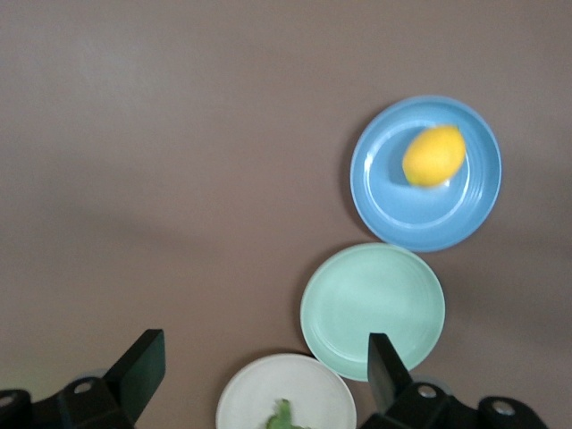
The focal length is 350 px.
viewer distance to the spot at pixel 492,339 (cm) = 50.0
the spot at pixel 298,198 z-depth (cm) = 46.7
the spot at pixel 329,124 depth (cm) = 45.4
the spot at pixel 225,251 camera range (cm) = 47.6
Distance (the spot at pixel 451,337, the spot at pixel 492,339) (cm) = 6.0
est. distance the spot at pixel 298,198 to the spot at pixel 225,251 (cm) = 12.4
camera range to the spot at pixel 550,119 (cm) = 45.7
